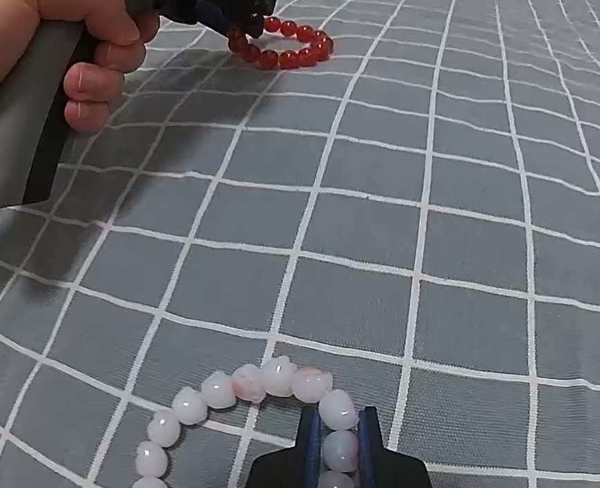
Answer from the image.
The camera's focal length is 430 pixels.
the spot at column 234, row 69 range from camera - 27.8 cm
estimated depth of the spot at column 117, row 412 - 13.7 cm
foreground pick, the spot at column 123, row 308 vs the spot at column 226, row 83 - the spot at column 123, row 308
camera depth of the spot at column 142, row 274 - 17.7 cm
depth reading for the spot at column 68, row 454 - 12.6 cm
measured distance the spot at column 226, row 83 to the spot at column 117, row 412 - 20.8 cm
the spot at column 257, row 25 depth estimate - 27.1 cm
